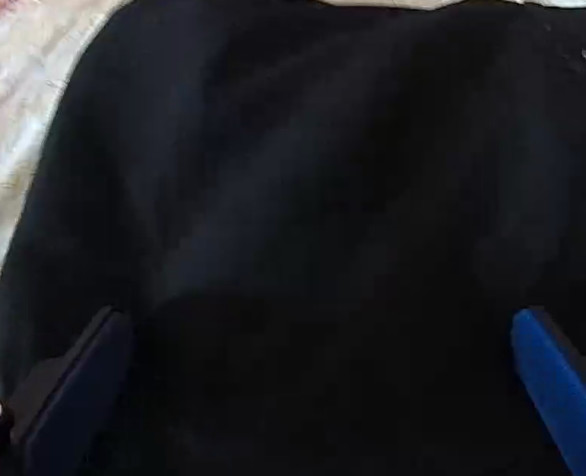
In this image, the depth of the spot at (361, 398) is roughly 10 cm.
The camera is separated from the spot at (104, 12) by 28 cm.
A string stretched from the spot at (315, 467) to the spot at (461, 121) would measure 11 cm.
